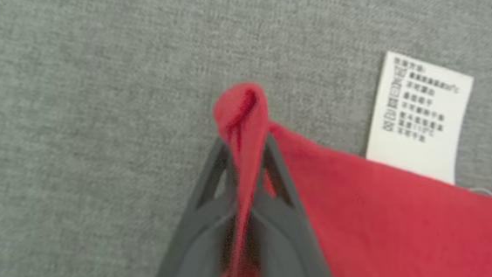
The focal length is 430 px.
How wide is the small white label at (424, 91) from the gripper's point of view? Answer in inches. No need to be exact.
I'd estimate 1 in.
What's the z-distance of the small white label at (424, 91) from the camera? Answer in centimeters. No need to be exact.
I'd say 11 cm.
